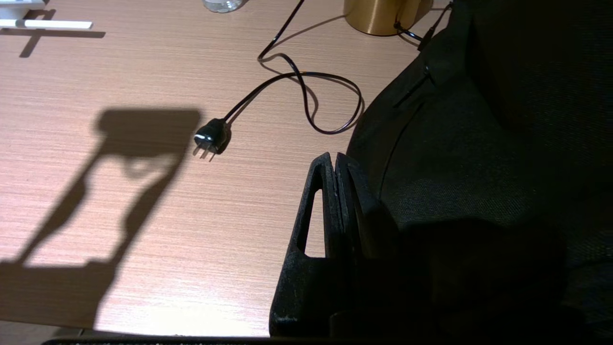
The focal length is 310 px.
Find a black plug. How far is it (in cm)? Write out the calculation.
Position in the image: (211, 137)
Edges: (200, 128), (222, 151)
Size in the image = √((222 − 200)² + (151 − 128)²) = 32 px
Actual size ≈ 3.7 cm
Depth = focal length × actual size / size in the image = 310 × 3.7 / 32 = 35.8 cm
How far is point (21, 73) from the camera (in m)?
0.43
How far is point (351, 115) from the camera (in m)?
0.39
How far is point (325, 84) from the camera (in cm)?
41.7
